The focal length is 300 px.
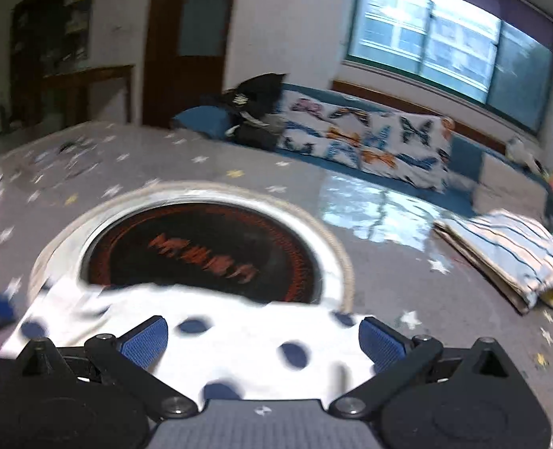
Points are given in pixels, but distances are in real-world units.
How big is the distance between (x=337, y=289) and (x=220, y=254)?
0.380 feet

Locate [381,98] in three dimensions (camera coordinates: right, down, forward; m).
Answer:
(0.840, -1.014, 2.102)

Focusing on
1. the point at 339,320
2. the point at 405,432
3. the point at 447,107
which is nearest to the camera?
the point at 405,432

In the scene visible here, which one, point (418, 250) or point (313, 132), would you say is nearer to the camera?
point (418, 250)

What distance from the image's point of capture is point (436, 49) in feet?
6.858

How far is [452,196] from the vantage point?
5.475 feet

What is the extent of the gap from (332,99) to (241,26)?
95.7 cm

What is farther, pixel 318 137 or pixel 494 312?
pixel 318 137

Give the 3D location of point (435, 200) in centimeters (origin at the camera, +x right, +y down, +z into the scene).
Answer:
(90.5, -14.8, 151.4)

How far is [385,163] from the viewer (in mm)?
1684

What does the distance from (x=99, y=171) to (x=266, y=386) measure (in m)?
0.413

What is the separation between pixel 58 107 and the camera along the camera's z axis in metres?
2.925

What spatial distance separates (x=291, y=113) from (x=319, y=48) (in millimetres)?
629

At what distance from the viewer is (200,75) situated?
2360 mm

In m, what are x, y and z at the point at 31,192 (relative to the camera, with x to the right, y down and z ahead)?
(-0.354, -0.056, 0.319)

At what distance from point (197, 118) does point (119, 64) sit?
5.354 feet

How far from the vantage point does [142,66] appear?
233.7 cm

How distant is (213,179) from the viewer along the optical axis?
1.387 feet

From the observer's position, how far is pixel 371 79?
7.428 ft

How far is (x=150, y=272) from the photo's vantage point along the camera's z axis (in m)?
0.243

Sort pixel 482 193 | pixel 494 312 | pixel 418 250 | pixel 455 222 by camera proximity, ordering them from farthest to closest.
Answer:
1. pixel 482 193
2. pixel 455 222
3. pixel 418 250
4. pixel 494 312

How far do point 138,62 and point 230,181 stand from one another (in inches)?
107.75

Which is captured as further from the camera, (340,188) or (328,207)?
(340,188)
